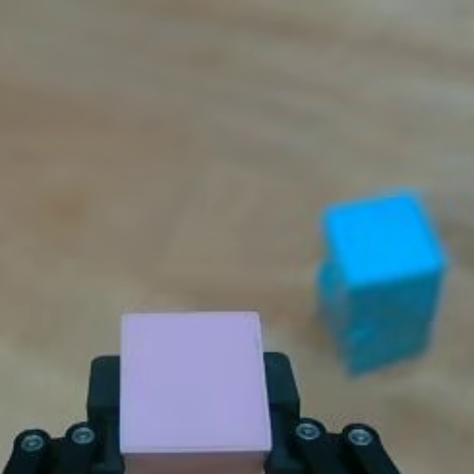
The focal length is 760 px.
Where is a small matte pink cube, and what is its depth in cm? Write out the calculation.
Location: (196, 418)
Opposite edges: (120, 399), (266, 399)
Size in pixels = 266 - 120 = 146 px
Physical size: about 2.8 cm
Distance from the camera = focal length * physical size / size in pixels = 760 * 2.8 / 146 = 14.6 cm
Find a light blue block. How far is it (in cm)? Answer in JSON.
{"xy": [380, 273], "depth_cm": 22.7}
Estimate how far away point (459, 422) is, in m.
0.253
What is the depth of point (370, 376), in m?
0.269
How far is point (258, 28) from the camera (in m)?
0.401
